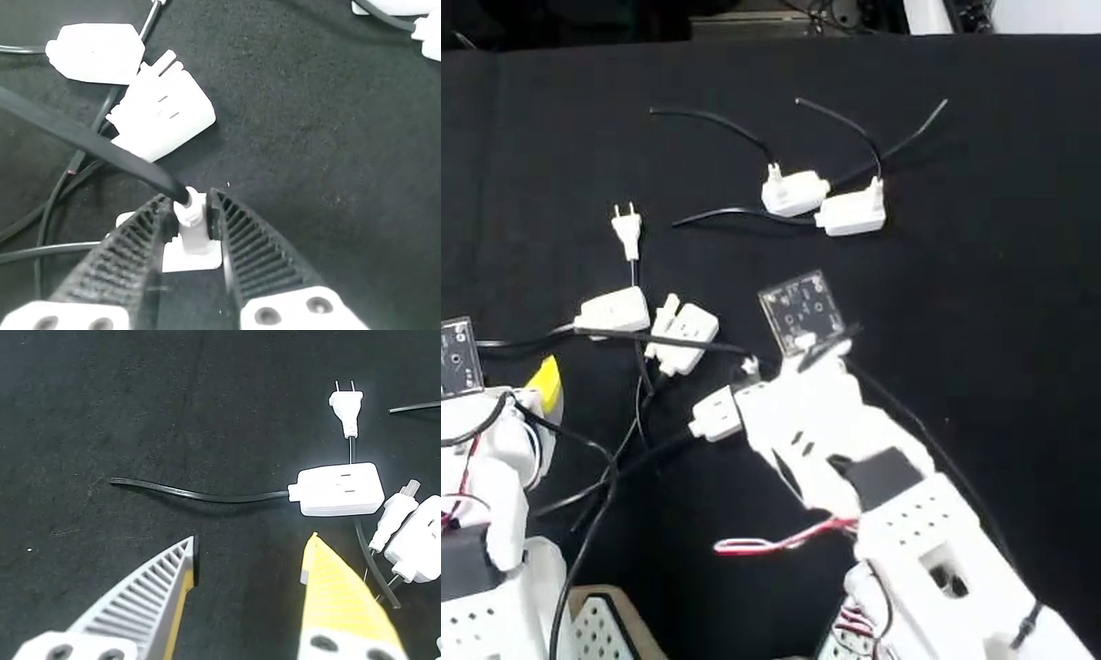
Operator: Range to the spot at pixel (289, 139)?
Options: 10.8 in | 7.2 in
Robot: 7.2 in
Operator: I'm wondering how far the outlet socket seen at (162, 107) is from the spot at pixel (261, 52).
Options: 4.4 in | 2.8 in | 1.8 in
Robot: 2.8 in
Operator: the white plug seen at (192, 238) vs the outlet socket seen at (162, 107), which is further away
Options: the outlet socket | the white plug
Robot: the outlet socket
Operator: Identify whichever of the spot at pixel (360, 90) and the spot at pixel (177, 311) lies farther from the camera.
Options: the spot at pixel (360, 90) | the spot at pixel (177, 311)
Robot: the spot at pixel (360, 90)
